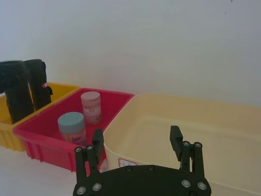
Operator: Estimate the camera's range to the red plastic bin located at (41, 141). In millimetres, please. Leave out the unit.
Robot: 276
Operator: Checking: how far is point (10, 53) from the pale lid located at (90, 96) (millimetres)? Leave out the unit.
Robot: 473
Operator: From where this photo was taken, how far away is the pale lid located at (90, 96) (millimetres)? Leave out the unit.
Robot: 409
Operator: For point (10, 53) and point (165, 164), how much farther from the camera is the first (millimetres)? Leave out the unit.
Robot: 309
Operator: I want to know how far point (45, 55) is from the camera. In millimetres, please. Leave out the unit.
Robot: 584
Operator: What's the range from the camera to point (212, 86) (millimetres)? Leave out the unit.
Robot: 440
